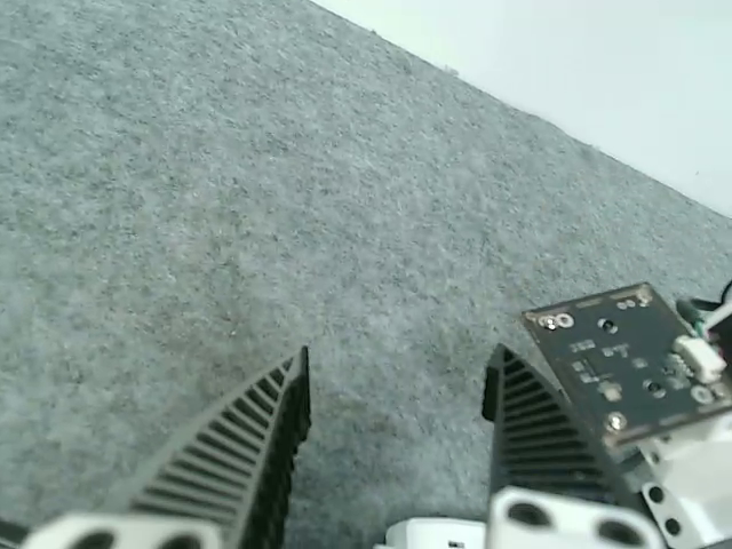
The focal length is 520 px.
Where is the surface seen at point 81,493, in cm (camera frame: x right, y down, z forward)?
(-7.5, 6.2, 14.4)

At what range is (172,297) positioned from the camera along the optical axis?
179 millimetres

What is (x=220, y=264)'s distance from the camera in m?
0.193

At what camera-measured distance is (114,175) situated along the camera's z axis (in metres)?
0.188

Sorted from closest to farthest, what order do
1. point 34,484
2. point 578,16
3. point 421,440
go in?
1. point 34,484
2. point 421,440
3. point 578,16

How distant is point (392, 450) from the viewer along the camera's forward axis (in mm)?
197

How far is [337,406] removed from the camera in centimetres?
19.3

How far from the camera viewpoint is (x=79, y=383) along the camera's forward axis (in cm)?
15.6

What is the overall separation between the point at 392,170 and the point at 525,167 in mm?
101

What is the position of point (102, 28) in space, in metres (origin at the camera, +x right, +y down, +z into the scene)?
(-0.102, -0.099, 0.212)

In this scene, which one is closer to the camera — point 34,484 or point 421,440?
point 34,484

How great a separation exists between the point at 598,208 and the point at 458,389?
18.2 centimetres

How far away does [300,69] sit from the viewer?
260mm

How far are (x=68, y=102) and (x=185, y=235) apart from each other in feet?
0.213

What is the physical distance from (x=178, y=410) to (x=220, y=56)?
0.527 ft

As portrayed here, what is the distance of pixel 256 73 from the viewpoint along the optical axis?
24.4 centimetres

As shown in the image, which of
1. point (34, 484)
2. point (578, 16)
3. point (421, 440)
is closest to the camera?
point (34, 484)

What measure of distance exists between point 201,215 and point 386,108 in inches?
5.20

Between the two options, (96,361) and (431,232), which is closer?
(96,361)

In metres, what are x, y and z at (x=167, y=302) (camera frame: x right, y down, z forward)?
(-0.064, 0.011, 0.178)

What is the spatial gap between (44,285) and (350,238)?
11.6cm

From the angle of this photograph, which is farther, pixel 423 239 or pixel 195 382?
pixel 423 239

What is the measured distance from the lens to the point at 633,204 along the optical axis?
0.358 m
